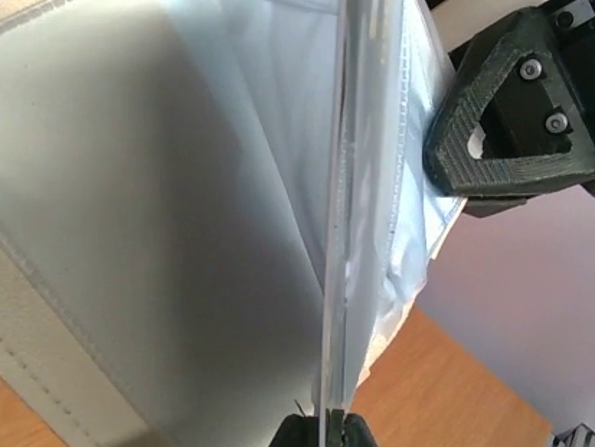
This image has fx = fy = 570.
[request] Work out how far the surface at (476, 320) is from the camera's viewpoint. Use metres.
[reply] Depth: 0.817m.
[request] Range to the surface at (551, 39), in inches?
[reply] Looks like 7.9in.
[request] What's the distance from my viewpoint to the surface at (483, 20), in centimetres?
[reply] Depth: 21.9cm.
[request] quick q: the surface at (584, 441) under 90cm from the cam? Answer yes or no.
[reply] yes
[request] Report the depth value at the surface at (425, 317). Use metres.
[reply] Roughly 0.808m.
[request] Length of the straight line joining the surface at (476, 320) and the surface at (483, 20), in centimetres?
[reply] It's about 66.7cm.
